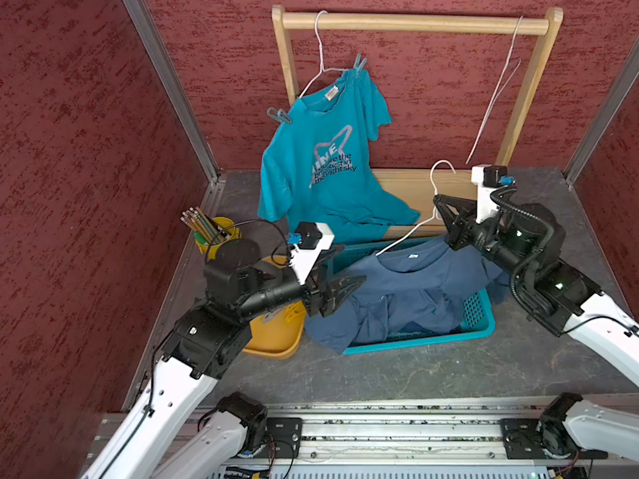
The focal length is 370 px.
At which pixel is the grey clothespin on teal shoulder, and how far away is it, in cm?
(280, 116), 71.1 cm
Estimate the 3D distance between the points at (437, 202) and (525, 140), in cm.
63.7
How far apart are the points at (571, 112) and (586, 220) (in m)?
0.342
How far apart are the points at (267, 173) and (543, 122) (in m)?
0.820
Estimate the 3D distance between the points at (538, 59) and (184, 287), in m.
1.012
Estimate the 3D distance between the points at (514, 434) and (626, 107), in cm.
86.8
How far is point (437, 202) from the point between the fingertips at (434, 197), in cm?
1.4
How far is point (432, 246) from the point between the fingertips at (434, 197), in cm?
10.3
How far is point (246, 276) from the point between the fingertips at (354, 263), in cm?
19.8
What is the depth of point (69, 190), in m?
0.682
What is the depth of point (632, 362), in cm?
45.7
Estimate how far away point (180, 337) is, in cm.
47.5
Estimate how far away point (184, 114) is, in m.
1.056
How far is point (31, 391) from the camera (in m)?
0.609
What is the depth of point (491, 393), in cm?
81.5
